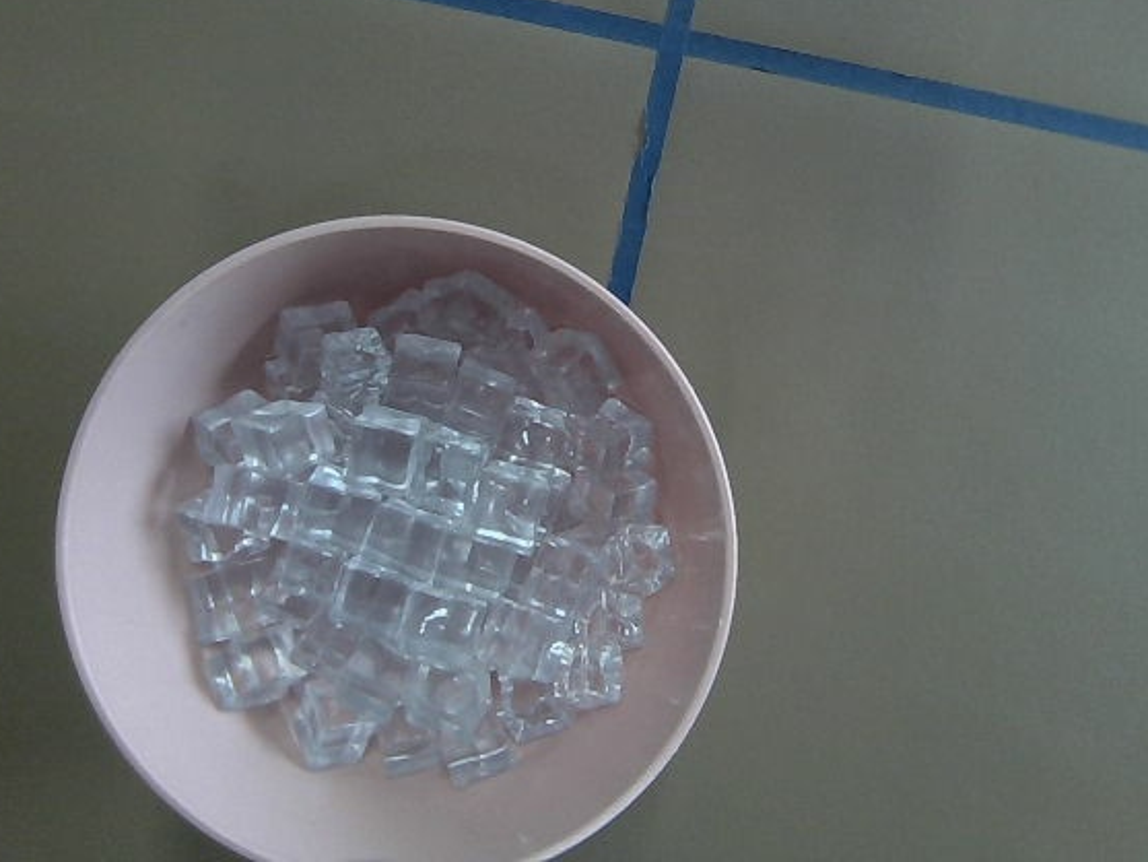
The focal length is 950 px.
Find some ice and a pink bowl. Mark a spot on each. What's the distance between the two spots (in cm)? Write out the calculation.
Ice: at (250, 671), depth ~ 32.8 cm
Pink bowl: at (227, 770), depth ~ 30.8 cm
Offset in the image plane ~ 2.6 cm
Depth offset = 32.8 - 30.8 = 2.0 cm
Straight-line distance = sqrt(offset in the image plane**2 + depth offset**2) = sqrt(2.6**2 + 2.0**2) = 3.3 cm
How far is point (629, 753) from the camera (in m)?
0.299
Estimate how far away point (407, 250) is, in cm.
30.3
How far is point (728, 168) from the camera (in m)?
0.374
